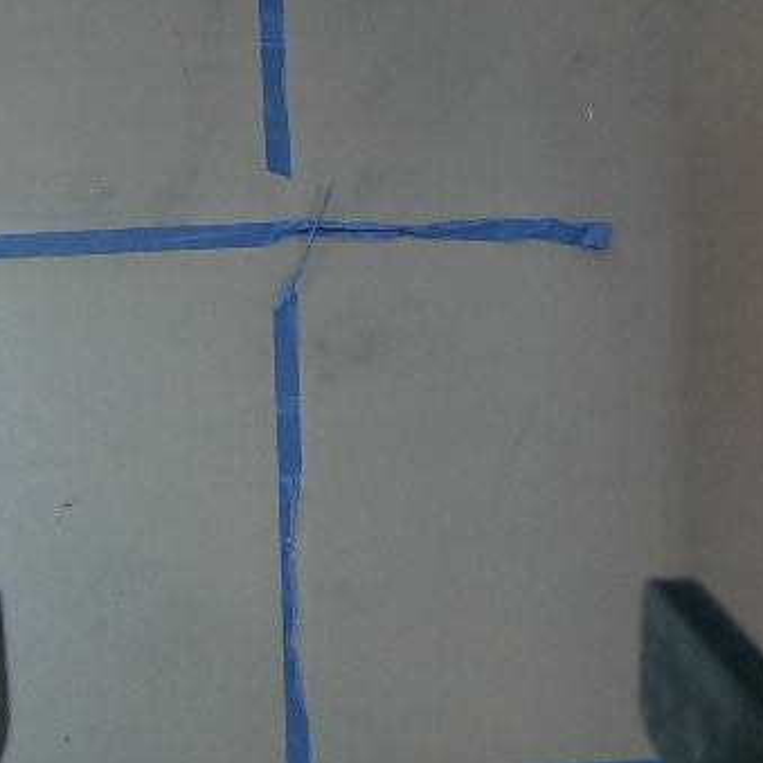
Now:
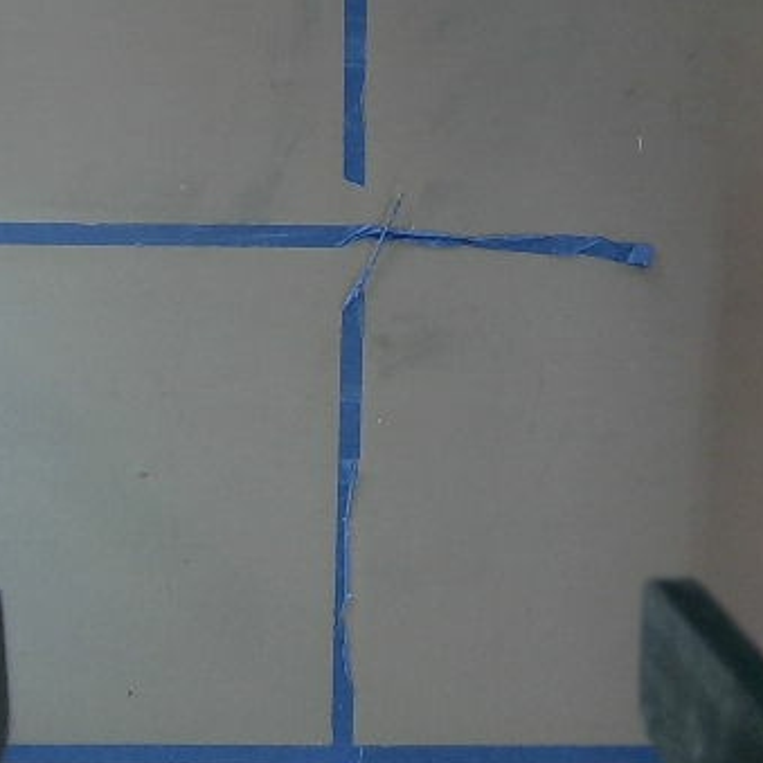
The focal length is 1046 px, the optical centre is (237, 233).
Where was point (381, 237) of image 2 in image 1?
[311, 232]
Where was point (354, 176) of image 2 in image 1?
[279, 167]
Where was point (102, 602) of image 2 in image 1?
[32, 642]
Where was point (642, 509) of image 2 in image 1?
[611, 511]
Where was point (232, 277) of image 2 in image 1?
[152, 285]
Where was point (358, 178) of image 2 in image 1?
[284, 169]
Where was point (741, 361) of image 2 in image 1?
[712, 345]
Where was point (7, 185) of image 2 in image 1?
out of view
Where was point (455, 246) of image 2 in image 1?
[394, 238]
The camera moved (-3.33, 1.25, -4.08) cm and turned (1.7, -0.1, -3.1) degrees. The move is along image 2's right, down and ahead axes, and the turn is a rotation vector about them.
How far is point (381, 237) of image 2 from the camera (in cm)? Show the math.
In image 1: (311, 232)
Lens distortion: small
With the camera's turn undone = (311, 232) rotated by (-1.7, 0.1, 3.1) degrees = (312, 267)
Disparity in x = 312 - 381 = -69 px
Pixels from centre = 312 - 237 = 75 px
Depth = (focal length * move right - pixels from centre * move ahead) / disparity = (1046 * (-3.33) - 75 * (-4.08)) / (-69) = (-3483.18 - (-306)) / (-69) = -3177.18 / (-69) = 46.0 cm
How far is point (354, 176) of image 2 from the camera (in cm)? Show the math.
In image 1: (279, 167)
Lens distortion: small
With the camera's turn undone = (279, 167) rotated by (-1.7, 0.1, 3.1) degrees = (283, 201)
Disparity in x = 283 - 354 = -71 px
Pixels from centre = 283 - 237 = 46 px
Depth = (focal length * move right - pixels from centre * move ahead) / disparity = (1046 * (-3.33) - 46 * (-4.08)) / (-71) = (-3483.18 - (-187.68)) / (-71) = -3295.5 / (-71) = 46.4 cm
